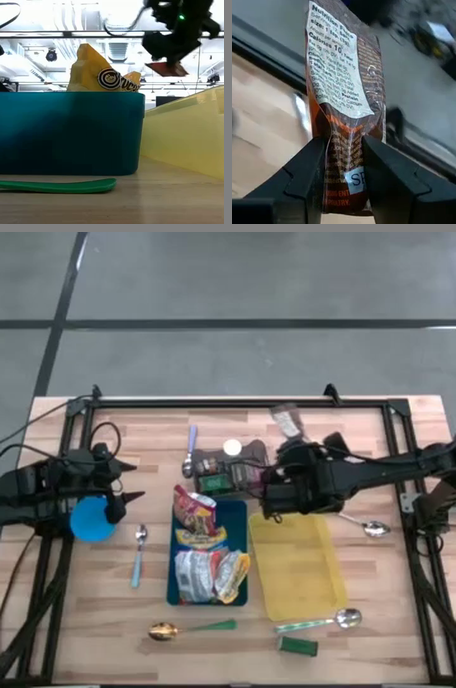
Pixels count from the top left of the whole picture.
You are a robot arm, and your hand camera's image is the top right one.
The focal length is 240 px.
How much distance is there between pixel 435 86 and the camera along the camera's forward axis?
2.555 meters

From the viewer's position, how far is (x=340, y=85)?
0.369 feet

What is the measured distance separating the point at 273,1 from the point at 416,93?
149.4 centimetres

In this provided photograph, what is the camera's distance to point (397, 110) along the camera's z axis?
449mm

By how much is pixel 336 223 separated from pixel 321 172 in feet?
0.843

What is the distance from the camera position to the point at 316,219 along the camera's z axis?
79 mm

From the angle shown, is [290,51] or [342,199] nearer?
[342,199]

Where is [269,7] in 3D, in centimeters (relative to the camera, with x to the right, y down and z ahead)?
(-60.7, -85.0, 193.4)

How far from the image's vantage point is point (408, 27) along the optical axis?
3.081m

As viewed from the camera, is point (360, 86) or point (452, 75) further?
point (452, 75)

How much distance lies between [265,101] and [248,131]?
62 mm

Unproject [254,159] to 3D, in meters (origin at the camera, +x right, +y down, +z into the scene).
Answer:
(-0.114, 0.062, 0.304)

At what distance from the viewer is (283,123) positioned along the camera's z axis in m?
0.357

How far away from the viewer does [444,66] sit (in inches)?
113.03

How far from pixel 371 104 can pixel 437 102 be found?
95.48 inches

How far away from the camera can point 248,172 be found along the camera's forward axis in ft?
0.958

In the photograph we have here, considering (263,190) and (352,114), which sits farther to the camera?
(352,114)
